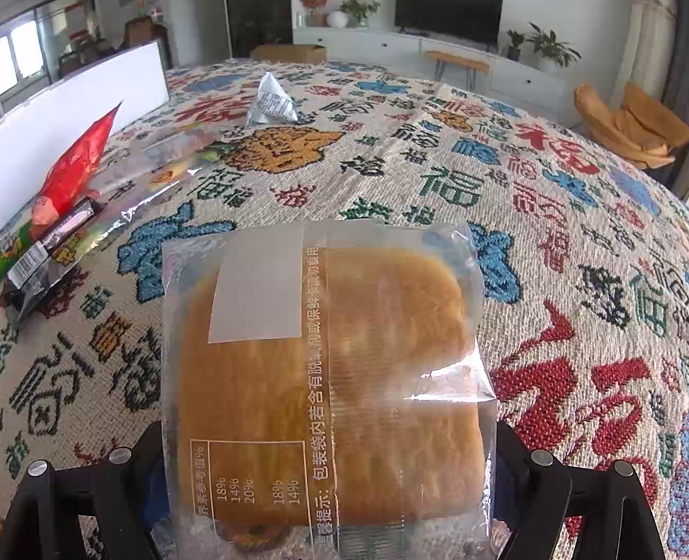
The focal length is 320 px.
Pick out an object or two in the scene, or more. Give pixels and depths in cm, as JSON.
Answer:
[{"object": "bread packet", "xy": [324, 374], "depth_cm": 7.6}]

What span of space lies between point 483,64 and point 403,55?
671mm

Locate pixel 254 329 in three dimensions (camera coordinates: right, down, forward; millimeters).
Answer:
(-23, 13, 82)

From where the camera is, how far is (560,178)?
0.817 feet

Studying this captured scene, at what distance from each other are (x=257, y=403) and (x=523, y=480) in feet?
0.233

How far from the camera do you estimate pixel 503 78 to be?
76.34 inches

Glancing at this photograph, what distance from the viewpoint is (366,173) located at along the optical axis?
0.217 m

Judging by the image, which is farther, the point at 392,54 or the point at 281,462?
the point at 392,54

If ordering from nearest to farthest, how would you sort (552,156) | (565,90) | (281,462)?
(281,462), (552,156), (565,90)

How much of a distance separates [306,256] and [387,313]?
0.096 ft

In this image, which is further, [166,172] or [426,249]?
[166,172]

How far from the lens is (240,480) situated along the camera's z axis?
63 millimetres

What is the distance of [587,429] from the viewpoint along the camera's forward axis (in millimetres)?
103

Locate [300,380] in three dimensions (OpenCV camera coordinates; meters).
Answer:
(-0.011, 0.024, 0.075)

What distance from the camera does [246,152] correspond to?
0.792 ft

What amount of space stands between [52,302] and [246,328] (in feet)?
0.525

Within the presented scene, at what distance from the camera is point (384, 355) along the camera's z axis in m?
0.080

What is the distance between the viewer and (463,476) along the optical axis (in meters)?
0.066
